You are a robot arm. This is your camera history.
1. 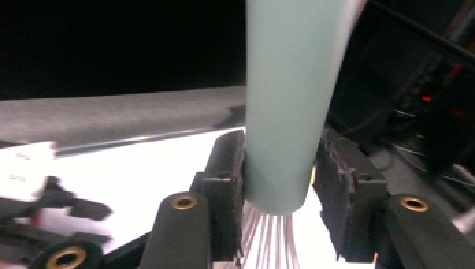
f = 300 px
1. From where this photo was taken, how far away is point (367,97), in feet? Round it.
5 ft.
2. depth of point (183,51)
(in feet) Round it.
The camera is 4 ft from point (183,51).
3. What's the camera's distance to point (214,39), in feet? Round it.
Close to 4 ft.
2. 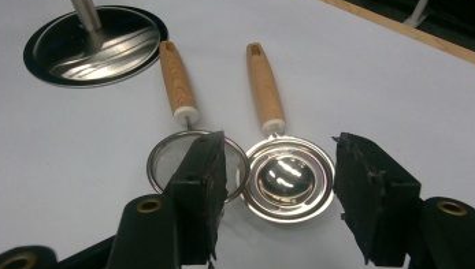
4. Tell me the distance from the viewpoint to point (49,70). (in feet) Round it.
Its depth is about 1 ft.
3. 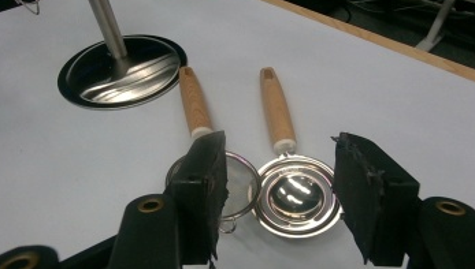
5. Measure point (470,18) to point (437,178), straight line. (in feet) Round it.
They're about 6 ft apart.
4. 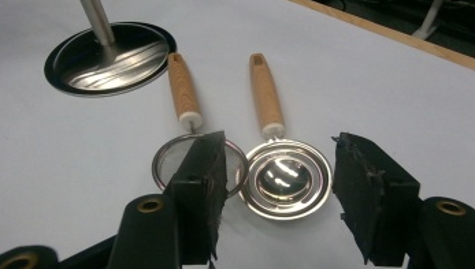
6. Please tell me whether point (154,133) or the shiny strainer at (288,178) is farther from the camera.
I'd go with point (154,133).
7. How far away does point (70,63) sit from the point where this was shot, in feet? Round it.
1 ft.
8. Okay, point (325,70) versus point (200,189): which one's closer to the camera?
It's point (200,189).
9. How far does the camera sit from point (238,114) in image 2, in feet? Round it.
It's about 1 ft away.
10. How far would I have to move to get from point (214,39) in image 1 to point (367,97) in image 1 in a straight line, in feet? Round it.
Around 3 ft.
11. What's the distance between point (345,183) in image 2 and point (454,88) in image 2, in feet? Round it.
Just about 1 ft.
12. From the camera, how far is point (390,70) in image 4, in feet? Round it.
1 ft from the camera.
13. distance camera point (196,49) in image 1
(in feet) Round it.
4 ft from the camera.
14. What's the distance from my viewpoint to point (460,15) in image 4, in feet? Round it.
That's 5 ft.
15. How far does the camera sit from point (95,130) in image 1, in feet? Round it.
4 ft.
